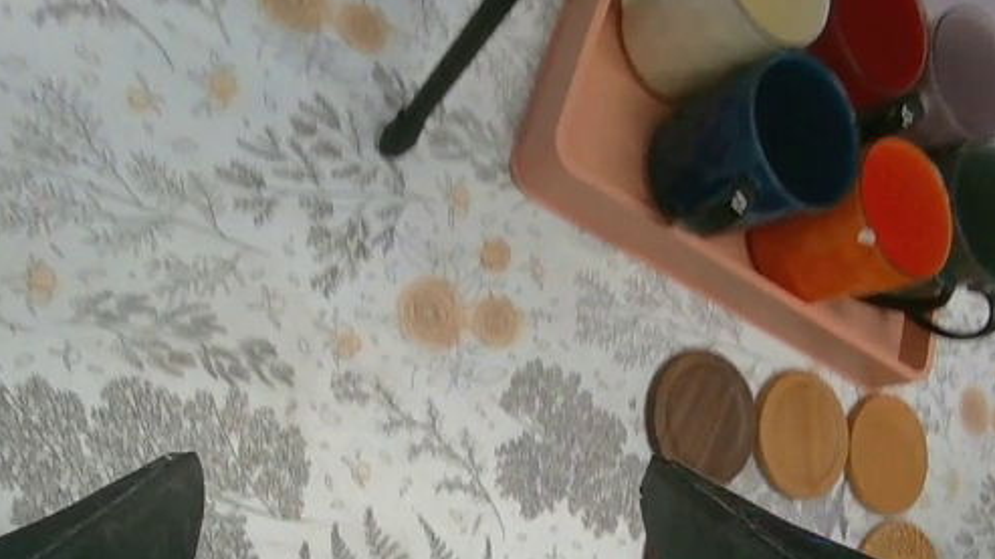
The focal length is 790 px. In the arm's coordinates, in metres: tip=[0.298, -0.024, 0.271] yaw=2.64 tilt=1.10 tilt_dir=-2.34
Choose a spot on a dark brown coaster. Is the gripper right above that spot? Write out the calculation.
Dark brown coaster: pixel (699, 396)
Where the gripper would land: (180, 492)
Gap right in the picture ≈ 0.314 m
Gap up in the picture ≈ 0.065 m
Picture right, in the arm's axes = (cos(yaw), sin(yaw)) = (cos(2.64), sin(2.64)) = (-0.877, 0.481)
Picture up, in the arm's axes = (-sin(yaw), cos(yaw)) = (-0.481, -0.877)
Move = gap right × picture right + gap up × picture up = 0.314 × (-0.877, 0.481) + 0.065 × (-0.481, -0.877) = (-0.307, 0.094) m
New position = tip + move = (0.298, -0.024) + (-0.307, 0.094) = (-0.009, 0.070) m
Length of the move = √((-0.307)² + 0.094²) = 0.321 m
Lined up (within 0.02 m)? 0.321 ≥ 0.02, so no
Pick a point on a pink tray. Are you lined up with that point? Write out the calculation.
Pink tray: pixel (592, 120)
Where the gripper would land: (180, 492)
Gap right in the picture ≈ 0.221 m
Gap up in the picture ≈ 0.224 m
Picture right, in the arm's axes = (cos(yaw), sin(yaw)) = (cos(2.64), sin(2.64)) = (-0.877, 0.481)
Picture up, in the arm's axes = (-sin(yaw), cos(yaw)) = (-0.481, -0.877)
Move = gap right × picture right + gap up × picture up = 0.221 × (-0.877, 0.481) + 0.224 × (-0.481, -0.877) = (-0.302, -0.090) m
New position = tip + move = (0.298, -0.024) + (-0.302, -0.090) = (-0.004, -0.114) m
Length of the move = √((-0.302)² + (-0.090)²) = 0.315 m
Lined up (within 0.02 m)? 0.315 ≥ 0.02, so no
